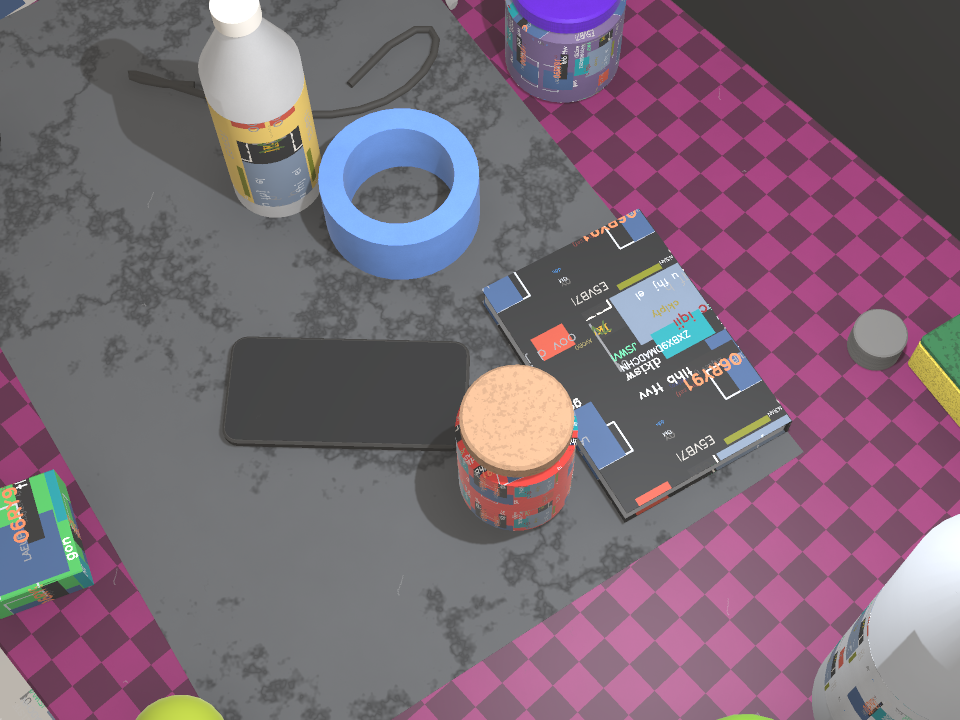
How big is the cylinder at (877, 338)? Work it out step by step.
True size ≈ 4.1 cm
Edge pixels: (863, 367), (891, 312)
Size in the image = √((891 − 863)² + (367 − 312)²) = 62 px
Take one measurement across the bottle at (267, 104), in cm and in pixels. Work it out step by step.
True size ≈ 6.2 cm
Edge pixels: (212, 116), (307, 96)
Size in the image = √((307 − 212)² + (116 − 96)²) = 97 px
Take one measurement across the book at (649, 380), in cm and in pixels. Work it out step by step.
True size ≈ 18.6 cm
Edge pixels: (563, 247), (710, 474)
Size in the image = √((710 − 563)² + (474 − 247)²) = 270 px
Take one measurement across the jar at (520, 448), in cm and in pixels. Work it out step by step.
True size ≈ 7.0 cm
Edge pixels: (456, 448), (575, 448)
Size in the image = 575 − 456 = 119 px
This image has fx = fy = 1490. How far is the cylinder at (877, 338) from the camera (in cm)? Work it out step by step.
Distance from the camera = focal length × true size ÷ size in the image = 1490 × 4.1 ÷ 62 = 98.5 cm
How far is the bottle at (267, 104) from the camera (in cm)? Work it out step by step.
Distance from the camera = focal length × true size ÷ size in the image = 1490 × 6.2 ÷ 97 = 95.2 cm
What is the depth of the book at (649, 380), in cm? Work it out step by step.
Distance from the camera = focal length × true size ÷ size in the image = 1490 × 18.6 ÷ 270 = 102.6 cm
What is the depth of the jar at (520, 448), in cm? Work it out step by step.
Distance from the camera = focal length × true size ÷ size in the image = 1490 × 7.0 ÷ 119 = 87.6 cm
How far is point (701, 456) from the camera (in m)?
0.952
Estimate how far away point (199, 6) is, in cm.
113.4
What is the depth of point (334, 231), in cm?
101.6
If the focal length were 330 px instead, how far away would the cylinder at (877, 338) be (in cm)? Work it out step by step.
Distance from the camera = focal length × true size ÷ size in the image = 330 × 4.1 ÷ 62 = 21.8 cm
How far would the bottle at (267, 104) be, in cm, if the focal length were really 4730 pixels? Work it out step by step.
Distance from the camera = focal length × true size ÷ size in the image = 4730 × 6.2 ÷ 97 = 302.3 cm
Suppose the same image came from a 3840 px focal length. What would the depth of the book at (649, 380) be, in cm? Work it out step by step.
Distance from the camera = focal length × true size ÷ size in the image = 3840 × 18.6 ÷ 270 = 264.5 cm
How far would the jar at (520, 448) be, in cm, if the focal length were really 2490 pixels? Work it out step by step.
Distance from the camera = focal length × true size ÷ size in the image = 2490 × 7.0 ÷ 119 = 146.5 cm
